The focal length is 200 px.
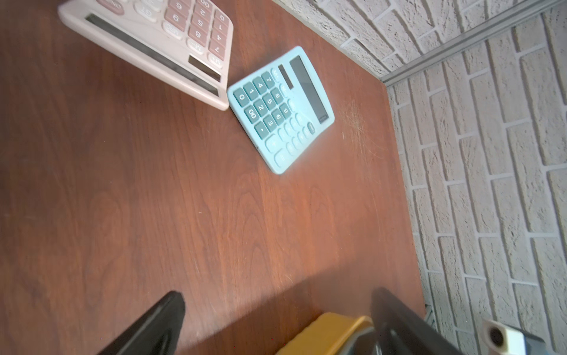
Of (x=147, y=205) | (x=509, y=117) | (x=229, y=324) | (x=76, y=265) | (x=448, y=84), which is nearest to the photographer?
(x=76, y=265)

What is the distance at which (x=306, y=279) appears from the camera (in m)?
0.292

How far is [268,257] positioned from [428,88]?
0.711 metres

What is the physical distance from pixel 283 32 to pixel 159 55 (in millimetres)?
239

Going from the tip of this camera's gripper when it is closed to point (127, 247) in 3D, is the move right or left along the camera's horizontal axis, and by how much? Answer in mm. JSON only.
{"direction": "left", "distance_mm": 123}

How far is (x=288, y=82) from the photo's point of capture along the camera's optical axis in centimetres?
28.7

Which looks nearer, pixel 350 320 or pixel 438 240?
pixel 350 320

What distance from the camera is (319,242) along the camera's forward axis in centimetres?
32.3

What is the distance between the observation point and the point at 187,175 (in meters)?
0.200

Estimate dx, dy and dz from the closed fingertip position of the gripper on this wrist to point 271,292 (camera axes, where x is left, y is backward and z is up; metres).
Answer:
(0.009, -0.153, -0.077)

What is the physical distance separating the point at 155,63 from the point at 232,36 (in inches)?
4.65

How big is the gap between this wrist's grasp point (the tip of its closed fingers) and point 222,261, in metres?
0.134

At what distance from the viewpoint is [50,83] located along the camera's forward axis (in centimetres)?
14.4

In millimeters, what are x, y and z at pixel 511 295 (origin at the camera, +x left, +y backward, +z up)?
(-603, -513, -272)

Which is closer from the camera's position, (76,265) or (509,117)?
(76,265)

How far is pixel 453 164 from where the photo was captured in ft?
1.921

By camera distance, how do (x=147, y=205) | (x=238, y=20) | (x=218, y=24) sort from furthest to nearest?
(x=238, y=20)
(x=218, y=24)
(x=147, y=205)

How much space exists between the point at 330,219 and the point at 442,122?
0.528 meters

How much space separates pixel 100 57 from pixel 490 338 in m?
0.586

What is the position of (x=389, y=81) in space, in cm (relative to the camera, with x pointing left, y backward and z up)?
(-37.5, -67.5, 32.3)

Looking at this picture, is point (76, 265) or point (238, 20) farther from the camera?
point (238, 20)

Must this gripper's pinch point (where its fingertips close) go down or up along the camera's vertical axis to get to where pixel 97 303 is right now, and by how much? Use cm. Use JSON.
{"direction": "down", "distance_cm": 3.2}

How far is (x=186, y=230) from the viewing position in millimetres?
193

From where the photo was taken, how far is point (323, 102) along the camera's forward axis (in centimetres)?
31.2

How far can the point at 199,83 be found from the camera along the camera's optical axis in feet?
0.620

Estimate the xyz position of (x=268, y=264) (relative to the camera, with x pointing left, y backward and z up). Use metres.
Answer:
(0.013, -0.251, -0.095)

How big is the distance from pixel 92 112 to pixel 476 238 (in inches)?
32.70
